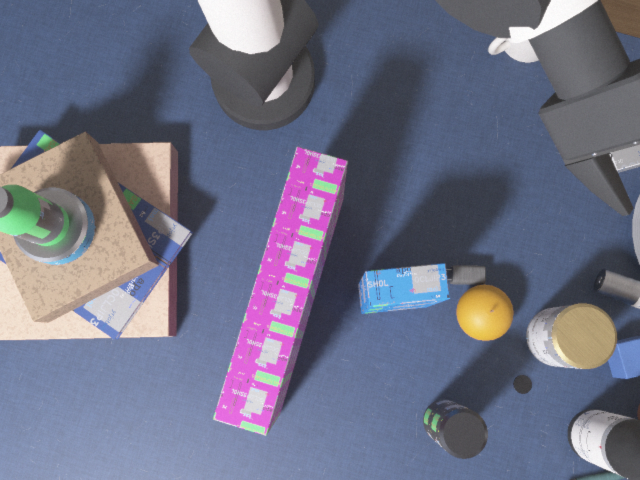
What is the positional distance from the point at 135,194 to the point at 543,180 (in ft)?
1.742

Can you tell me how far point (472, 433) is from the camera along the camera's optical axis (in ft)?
2.448

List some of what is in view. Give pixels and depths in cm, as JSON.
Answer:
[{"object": "can", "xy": [455, 428], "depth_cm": 74.7}, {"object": "box", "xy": [283, 293], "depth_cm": 70.2}]

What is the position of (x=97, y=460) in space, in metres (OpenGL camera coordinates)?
(-0.281, -0.278, -0.875)

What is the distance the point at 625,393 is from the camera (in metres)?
0.882

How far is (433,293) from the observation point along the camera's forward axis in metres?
0.729

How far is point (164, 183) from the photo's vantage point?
87.9cm

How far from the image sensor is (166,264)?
2.782ft

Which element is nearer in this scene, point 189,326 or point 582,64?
point 582,64

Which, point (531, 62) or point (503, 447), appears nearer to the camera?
point (503, 447)

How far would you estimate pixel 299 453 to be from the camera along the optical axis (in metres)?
0.874

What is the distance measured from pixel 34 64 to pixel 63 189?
27.2cm

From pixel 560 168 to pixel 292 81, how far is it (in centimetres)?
37.5

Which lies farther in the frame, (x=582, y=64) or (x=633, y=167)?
(x=633, y=167)

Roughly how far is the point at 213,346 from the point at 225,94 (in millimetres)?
329

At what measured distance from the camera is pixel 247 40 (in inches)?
28.85

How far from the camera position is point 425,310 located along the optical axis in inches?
35.41

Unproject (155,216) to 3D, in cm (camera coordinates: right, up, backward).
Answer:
(-20.3, 2.9, -85.7)
